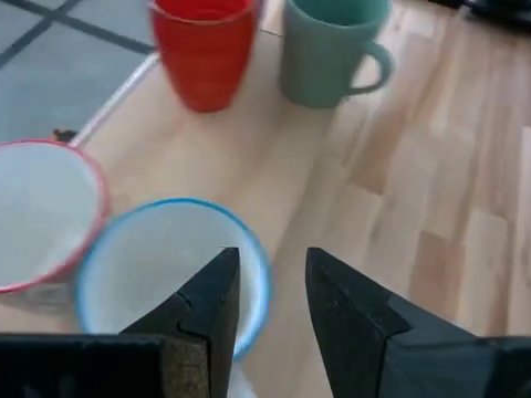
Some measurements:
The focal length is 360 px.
<question>How far in front of the tool tip does the red mug at (204,28) sit along the gripper's axis, ignoring sideways offset? Measure in centimetres. Number only.</question>
<answer>18.5</answer>
<question>Robot, how far forward along the gripper's axis is the teal green mug at (332,27) from your fingertips? Measure in centimetres. Number only.</question>
<answer>20.3</answer>
<question>Right or left: which way to slide the gripper toward the red mug at (204,28)?</question>
<answer>left</answer>
